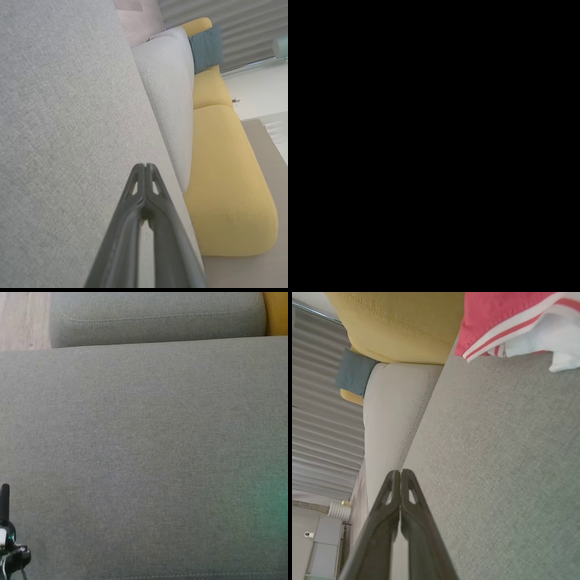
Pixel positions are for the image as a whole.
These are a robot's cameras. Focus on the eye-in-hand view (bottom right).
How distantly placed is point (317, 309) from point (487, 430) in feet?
11.421

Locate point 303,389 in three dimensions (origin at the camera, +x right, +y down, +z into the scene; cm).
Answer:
(-208.5, -74.6, 325.3)

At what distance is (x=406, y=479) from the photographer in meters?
0.093

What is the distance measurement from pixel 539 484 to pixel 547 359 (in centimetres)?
9.6

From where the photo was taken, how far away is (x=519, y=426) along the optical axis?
7.31 inches

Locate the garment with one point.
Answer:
(557,318)

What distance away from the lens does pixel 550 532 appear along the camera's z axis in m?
0.139

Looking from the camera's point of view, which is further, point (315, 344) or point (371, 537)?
point (315, 344)

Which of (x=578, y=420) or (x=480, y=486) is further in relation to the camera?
(x=480, y=486)

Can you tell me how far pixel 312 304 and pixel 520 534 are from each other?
11.137 ft

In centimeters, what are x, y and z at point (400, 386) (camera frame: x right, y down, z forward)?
(-12.6, -17.9, 79.6)

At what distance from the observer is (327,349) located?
3.212 m

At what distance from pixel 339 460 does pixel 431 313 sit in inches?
147.16

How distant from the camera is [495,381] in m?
0.233

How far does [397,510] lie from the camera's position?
7.7cm

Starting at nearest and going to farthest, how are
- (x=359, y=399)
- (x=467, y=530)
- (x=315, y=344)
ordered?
1. (x=467, y=530)
2. (x=359, y=399)
3. (x=315, y=344)

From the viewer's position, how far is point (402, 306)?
1.538 feet

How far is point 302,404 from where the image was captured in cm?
330.3
